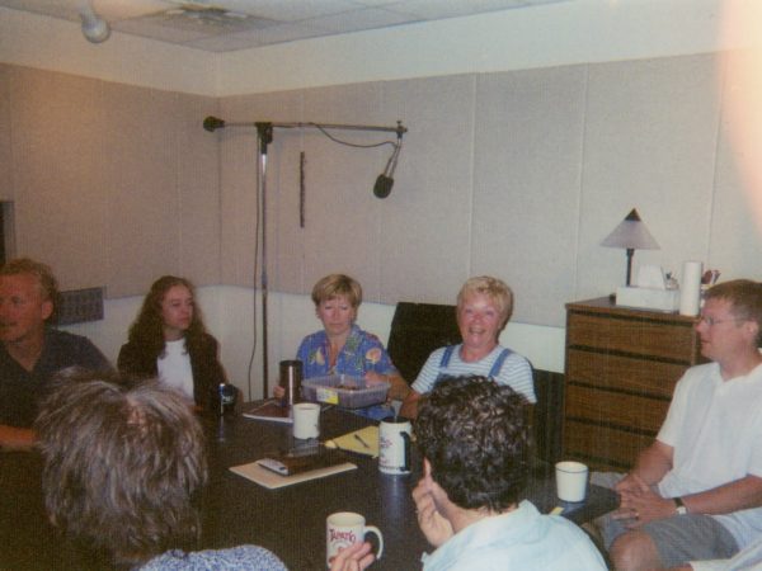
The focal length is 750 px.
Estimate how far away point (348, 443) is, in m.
2.318
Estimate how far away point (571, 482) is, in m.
1.896
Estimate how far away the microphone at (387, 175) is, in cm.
440.6
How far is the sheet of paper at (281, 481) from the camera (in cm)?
203.5
